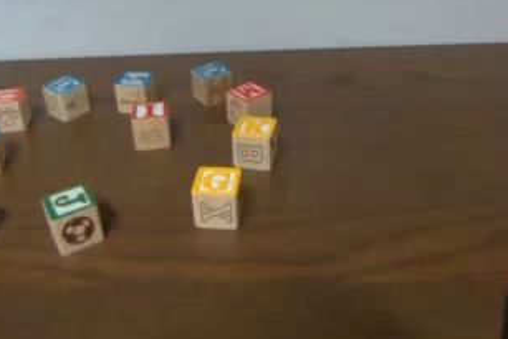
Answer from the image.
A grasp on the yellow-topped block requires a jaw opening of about 33 mm.
